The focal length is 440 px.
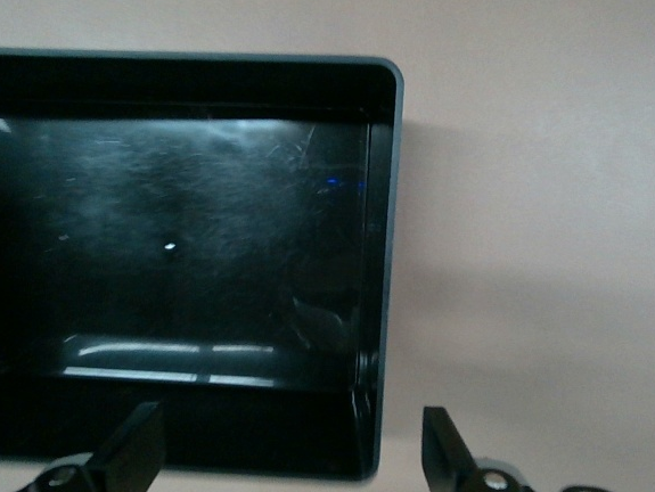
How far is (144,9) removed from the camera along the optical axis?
31.6cm

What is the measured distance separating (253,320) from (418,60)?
22.9cm

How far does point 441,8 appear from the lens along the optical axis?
1.014ft

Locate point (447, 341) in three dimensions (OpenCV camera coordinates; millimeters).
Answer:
(94, 75, 345)

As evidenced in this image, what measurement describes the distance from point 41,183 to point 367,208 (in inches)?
9.85

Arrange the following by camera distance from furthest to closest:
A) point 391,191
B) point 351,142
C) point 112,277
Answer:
point 112,277 > point 351,142 > point 391,191

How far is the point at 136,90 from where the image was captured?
0.293 metres

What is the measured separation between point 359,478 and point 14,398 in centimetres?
26.7

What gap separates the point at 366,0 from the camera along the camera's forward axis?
310 millimetres

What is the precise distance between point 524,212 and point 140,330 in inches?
12.29

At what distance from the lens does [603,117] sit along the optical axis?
0.316 meters

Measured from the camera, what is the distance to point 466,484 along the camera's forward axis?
10.3 cm

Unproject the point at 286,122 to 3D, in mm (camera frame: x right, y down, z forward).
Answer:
(-30, -90, 323)

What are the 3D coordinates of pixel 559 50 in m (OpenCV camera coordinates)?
(0.163, -0.137, 0.310)

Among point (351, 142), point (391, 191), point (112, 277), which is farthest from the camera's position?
point (112, 277)

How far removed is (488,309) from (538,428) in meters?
0.111

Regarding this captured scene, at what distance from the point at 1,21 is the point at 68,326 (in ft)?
0.762

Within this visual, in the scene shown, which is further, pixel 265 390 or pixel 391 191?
pixel 265 390

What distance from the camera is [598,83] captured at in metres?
0.313

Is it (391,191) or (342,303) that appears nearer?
(391,191)

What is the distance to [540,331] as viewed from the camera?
0.341 m

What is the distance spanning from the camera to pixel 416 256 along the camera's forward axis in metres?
0.336
